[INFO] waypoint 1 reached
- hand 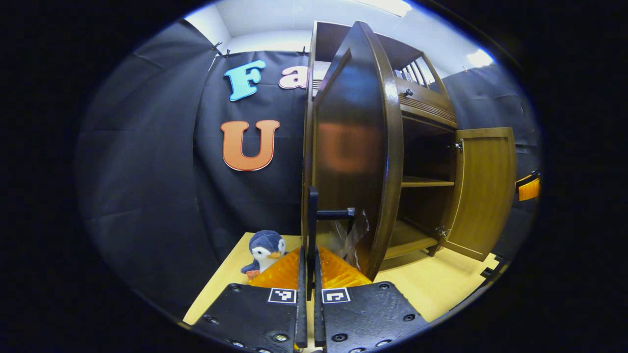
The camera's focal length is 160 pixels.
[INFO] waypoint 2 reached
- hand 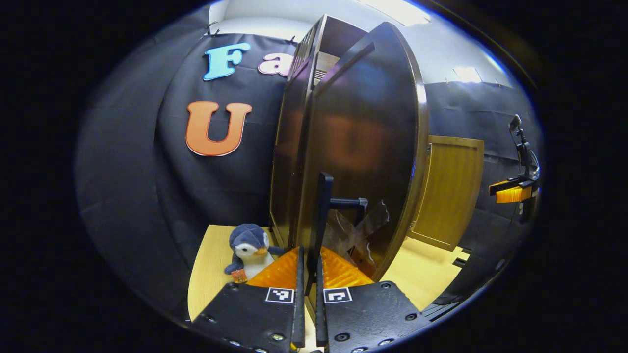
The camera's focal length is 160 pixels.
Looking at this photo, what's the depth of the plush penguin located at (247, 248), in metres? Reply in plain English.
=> 0.28m.
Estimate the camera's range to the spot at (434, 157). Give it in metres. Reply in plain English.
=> Estimated at 0.48m.
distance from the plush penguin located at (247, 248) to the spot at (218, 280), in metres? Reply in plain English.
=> It comes to 0.19m.
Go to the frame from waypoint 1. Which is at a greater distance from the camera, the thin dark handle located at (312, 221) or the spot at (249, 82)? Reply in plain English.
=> The spot at (249, 82) is more distant.
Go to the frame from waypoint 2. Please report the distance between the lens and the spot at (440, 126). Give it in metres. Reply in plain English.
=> The spot at (440, 126) sits about 0.85m away.
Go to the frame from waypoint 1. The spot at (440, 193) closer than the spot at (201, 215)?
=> yes
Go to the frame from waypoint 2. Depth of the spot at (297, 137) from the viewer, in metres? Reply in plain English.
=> About 0.31m.
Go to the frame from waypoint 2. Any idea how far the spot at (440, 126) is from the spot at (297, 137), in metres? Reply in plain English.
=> Roughly 1.23m.
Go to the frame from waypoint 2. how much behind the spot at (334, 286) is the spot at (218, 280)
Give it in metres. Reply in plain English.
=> About 0.21m further away.
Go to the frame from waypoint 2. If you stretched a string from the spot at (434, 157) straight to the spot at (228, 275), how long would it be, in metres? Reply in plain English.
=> 0.84m
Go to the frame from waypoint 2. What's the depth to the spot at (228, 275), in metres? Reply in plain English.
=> The spot at (228, 275) sits about 0.31m away.
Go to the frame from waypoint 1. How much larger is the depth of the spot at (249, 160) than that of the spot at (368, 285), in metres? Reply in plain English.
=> By about 0.64m.
